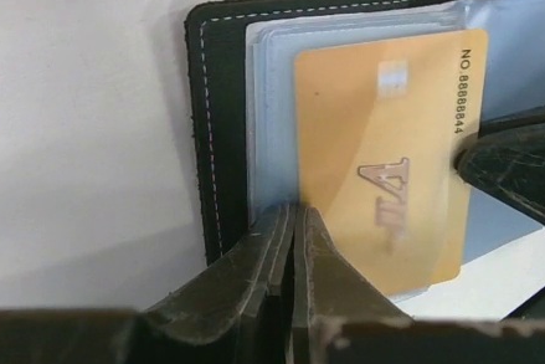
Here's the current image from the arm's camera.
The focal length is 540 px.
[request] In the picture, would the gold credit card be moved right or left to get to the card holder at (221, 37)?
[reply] left
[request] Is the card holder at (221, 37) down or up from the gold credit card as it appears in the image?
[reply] up
